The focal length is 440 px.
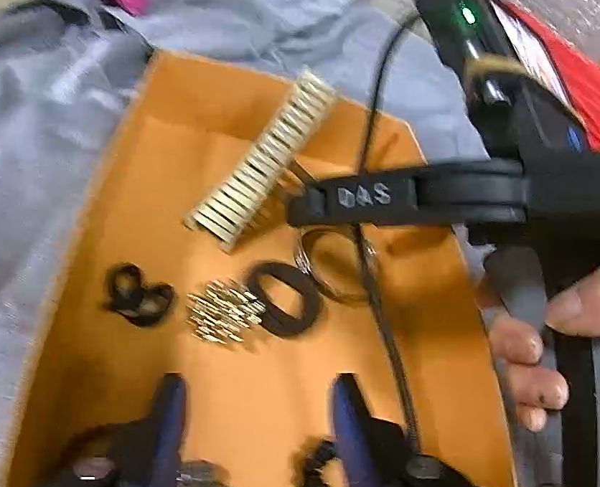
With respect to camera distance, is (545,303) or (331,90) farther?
(331,90)

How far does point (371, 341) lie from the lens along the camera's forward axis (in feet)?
0.811

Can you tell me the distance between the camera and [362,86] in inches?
23.18

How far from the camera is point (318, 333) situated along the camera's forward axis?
0.237m

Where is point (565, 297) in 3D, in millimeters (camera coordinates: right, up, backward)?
(94, -17, -135)

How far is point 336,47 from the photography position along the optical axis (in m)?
0.590

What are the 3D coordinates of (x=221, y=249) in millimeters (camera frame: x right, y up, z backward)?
(-45, -3, -251)

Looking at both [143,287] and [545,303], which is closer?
[545,303]

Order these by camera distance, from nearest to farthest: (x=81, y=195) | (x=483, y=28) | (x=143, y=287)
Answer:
(x=483, y=28) < (x=143, y=287) < (x=81, y=195)

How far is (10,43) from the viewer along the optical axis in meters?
0.311

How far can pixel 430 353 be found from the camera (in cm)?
23.2

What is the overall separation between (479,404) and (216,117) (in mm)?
261

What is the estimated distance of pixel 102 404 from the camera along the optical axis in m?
0.171

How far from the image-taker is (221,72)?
0.293 metres

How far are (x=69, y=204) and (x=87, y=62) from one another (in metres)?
0.178

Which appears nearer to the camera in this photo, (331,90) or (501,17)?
(501,17)

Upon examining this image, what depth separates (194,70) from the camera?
290 mm

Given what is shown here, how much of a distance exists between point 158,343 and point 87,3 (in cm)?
36.2

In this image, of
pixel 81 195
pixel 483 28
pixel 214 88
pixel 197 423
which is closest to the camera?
pixel 483 28

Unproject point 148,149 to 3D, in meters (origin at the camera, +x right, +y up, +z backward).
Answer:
(-0.104, 0.067, -0.290)

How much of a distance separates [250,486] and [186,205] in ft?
0.553

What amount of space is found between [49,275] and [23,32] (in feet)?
0.913

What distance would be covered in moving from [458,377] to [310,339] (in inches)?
3.21
